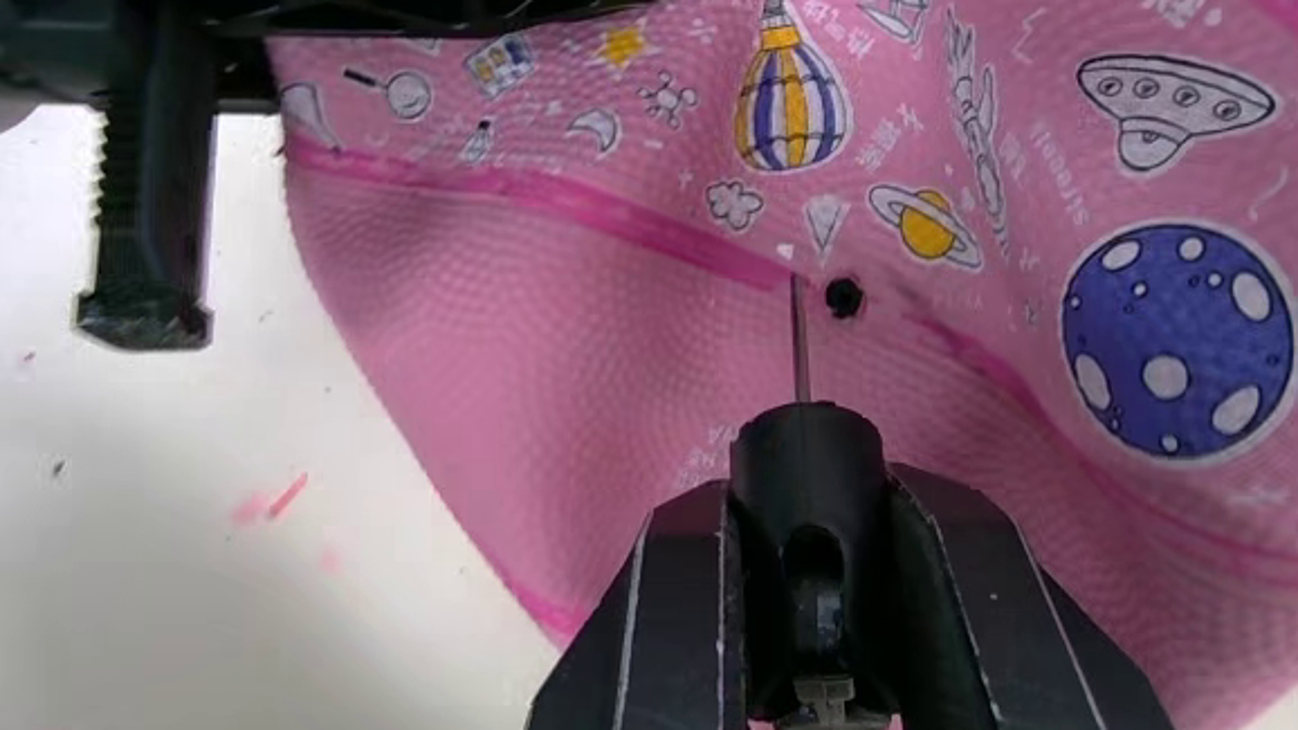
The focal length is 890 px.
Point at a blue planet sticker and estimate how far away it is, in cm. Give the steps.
Location: (1180, 331)
Opposite edges: (1161, 226), (1199, 456)
Size in the image = sqrt((1199 - 1161)^2 + (456 - 226)^2) = 233 px
Physical size: about 2.4 cm
Distance from the camera = focal length * physical size / size in the image = 890 * 2.4 / 233 = 9.2 cm
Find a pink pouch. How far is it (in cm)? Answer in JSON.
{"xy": [1114, 160], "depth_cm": 9.4}
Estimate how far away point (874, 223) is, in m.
0.131
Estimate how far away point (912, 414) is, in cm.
13.2
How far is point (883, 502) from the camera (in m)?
0.091
